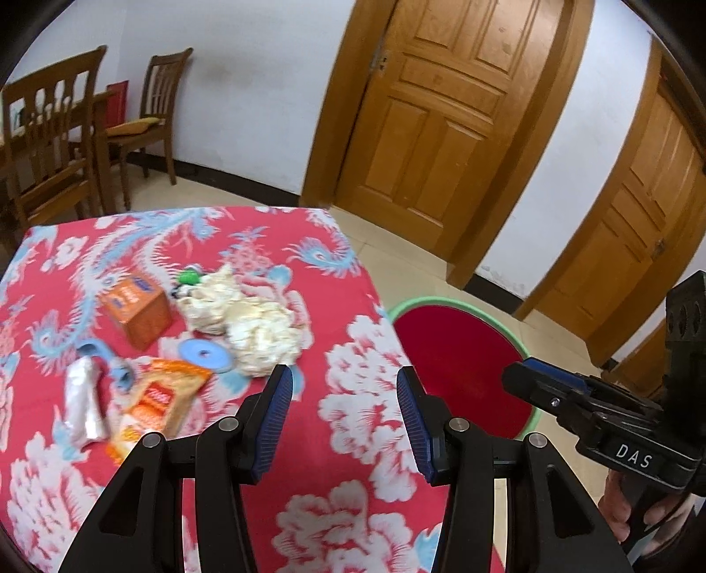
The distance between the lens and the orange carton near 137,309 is 169mm.
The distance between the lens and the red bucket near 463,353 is 432mm.
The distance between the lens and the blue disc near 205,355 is 206mm.
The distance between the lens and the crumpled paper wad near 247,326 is 186mm.
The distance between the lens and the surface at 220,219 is 349mm.
